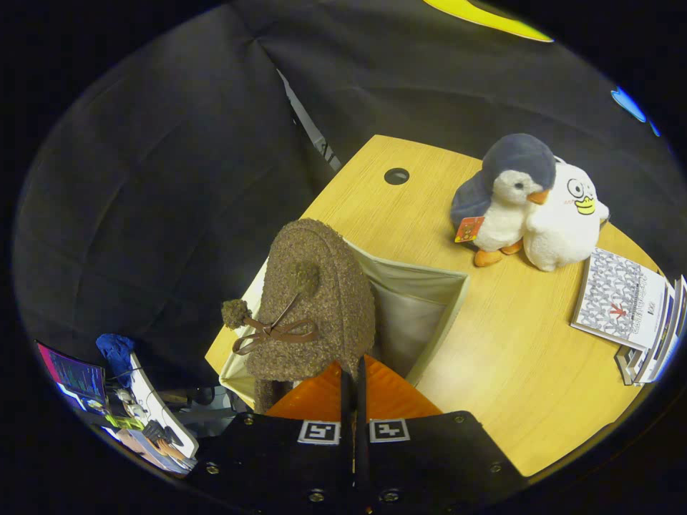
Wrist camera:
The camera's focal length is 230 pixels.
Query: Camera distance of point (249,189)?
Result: 71.8 centimetres
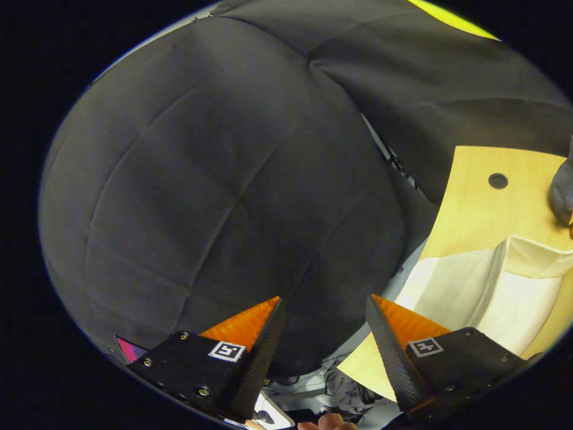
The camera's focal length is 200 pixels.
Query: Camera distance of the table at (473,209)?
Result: 29.5 centimetres
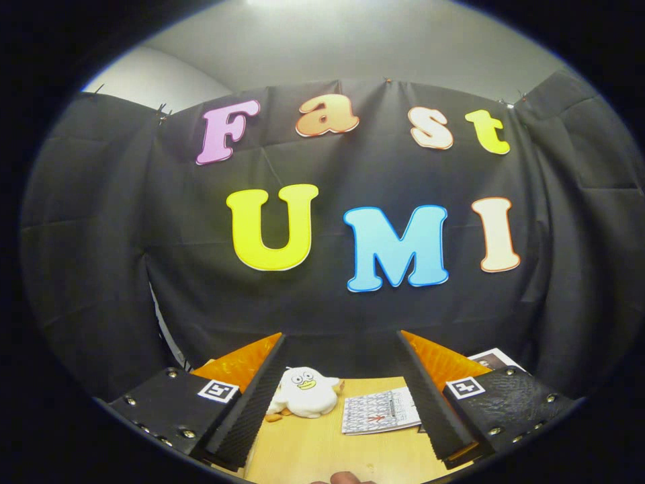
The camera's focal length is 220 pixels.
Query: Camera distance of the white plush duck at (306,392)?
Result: 42.3 centimetres
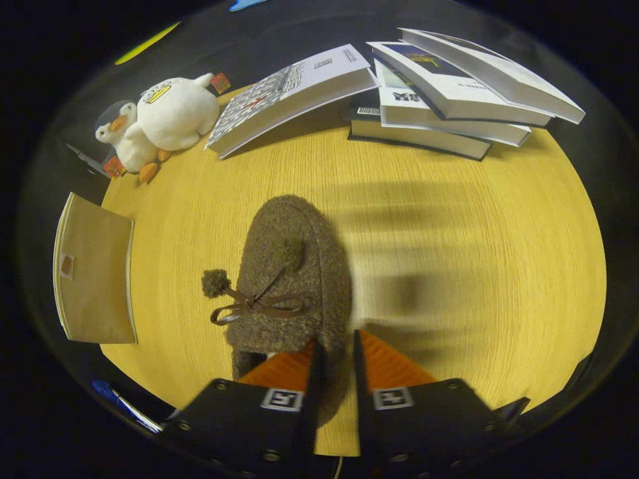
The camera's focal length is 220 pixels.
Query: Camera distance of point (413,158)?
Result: 21.2 centimetres
